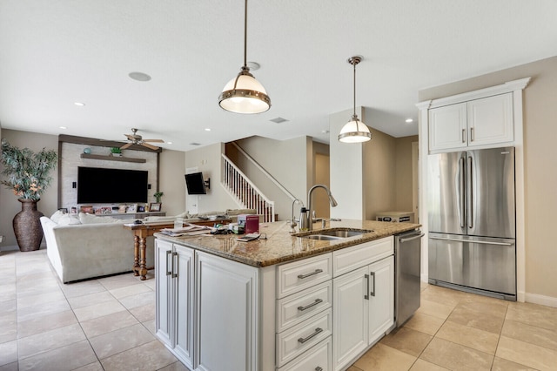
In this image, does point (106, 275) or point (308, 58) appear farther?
point (106, 275)

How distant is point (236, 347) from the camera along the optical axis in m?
1.50

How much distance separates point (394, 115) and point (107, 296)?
17.5ft

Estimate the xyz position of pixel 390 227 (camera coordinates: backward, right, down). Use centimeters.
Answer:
(-278, 113, 43)

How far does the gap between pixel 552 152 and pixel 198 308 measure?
392 cm

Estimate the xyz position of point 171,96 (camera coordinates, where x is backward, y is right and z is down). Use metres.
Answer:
(-4.23, -1.66, -1.37)

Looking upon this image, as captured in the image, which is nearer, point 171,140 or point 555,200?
point 555,200

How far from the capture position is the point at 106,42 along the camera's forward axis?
2.71 m

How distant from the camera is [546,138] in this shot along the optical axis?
305 centimetres

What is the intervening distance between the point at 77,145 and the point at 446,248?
8.60 m

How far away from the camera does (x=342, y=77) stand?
11.6 ft

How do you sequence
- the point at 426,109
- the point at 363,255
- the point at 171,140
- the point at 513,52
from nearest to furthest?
the point at 363,255, the point at 513,52, the point at 426,109, the point at 171,140

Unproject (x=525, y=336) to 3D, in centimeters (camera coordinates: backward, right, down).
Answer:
(-237, 213, 130)

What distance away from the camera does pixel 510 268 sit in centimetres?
318

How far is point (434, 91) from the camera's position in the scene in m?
3.84

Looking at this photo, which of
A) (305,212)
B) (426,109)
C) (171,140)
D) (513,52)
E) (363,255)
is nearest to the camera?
(363,255)

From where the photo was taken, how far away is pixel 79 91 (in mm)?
3988

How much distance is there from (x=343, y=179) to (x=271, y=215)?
7.77 ft

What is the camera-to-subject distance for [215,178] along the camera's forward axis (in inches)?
319

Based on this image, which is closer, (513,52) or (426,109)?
(513,52)

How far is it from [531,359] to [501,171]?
6.55 feet

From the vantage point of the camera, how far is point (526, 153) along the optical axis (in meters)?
3.15

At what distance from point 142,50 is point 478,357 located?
407cm
